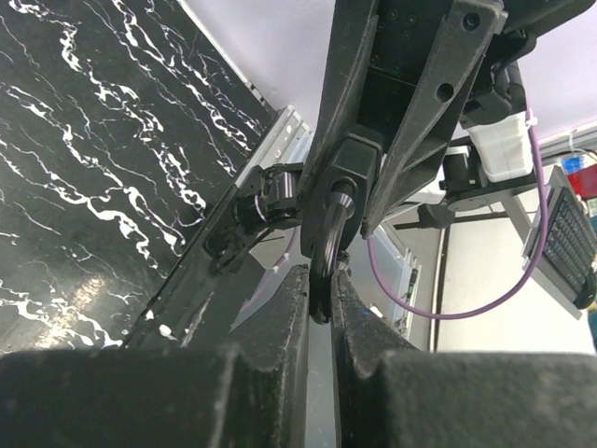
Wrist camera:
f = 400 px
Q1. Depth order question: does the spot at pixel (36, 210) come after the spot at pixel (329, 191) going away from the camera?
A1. Yep.

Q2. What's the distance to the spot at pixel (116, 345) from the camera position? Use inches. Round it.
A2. Approximately 19 in.

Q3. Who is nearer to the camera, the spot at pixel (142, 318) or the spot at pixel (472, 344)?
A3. The spot at pixel (142, 318).

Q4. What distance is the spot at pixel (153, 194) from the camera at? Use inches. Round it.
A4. Approximately 22 in.

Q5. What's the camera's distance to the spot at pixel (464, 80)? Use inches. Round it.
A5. Approximately 7 in.

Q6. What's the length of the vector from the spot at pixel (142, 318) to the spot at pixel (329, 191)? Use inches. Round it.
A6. Approximately 16 in.

